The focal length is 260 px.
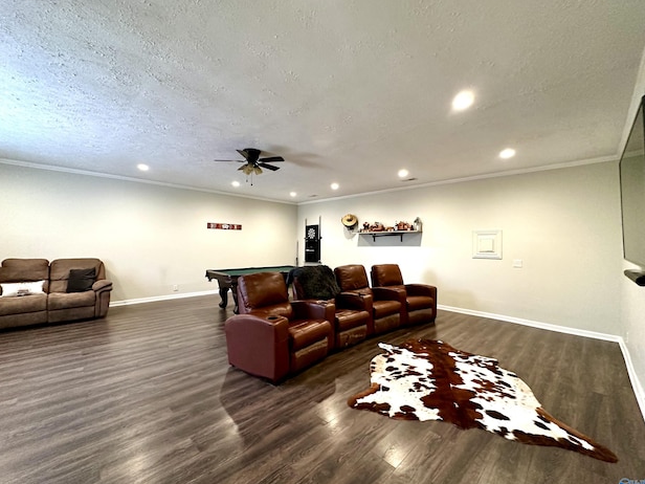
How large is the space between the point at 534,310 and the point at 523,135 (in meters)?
3.09

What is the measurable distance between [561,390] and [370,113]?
11.1ft

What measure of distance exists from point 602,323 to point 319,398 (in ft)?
15.2

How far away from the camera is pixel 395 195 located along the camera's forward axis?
21.8 ft

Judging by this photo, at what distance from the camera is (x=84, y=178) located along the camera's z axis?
550cm

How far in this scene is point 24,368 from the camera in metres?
2.94

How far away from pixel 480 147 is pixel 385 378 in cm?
342

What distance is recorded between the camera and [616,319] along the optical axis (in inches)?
152

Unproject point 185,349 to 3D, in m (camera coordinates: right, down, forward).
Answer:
(-1.80, 1.42, 3.49)

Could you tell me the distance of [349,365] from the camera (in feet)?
10.0

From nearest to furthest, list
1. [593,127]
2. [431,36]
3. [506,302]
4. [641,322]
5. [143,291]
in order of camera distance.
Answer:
[431,36]
[641,322]
[593,127]
[506,302]
[143,291]

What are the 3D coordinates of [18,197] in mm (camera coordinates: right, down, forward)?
(-5577, -817, 4897)

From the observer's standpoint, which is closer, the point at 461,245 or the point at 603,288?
the point at 603,288

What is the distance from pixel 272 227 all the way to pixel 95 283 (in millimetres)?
4665

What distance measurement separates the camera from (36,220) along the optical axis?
199 inches

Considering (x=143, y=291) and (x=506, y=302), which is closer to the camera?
(x=506, y=302)

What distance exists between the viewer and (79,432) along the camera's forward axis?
194 centimetres

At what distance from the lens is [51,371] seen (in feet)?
9.40

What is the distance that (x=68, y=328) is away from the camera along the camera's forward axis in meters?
4.34

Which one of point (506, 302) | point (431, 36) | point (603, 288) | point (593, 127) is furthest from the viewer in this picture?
point (506, 302)

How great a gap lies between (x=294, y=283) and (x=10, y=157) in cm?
554

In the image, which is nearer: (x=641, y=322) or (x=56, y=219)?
(x=641, y=322)

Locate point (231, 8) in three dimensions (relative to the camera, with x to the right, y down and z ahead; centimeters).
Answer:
(-55, -143, 161)
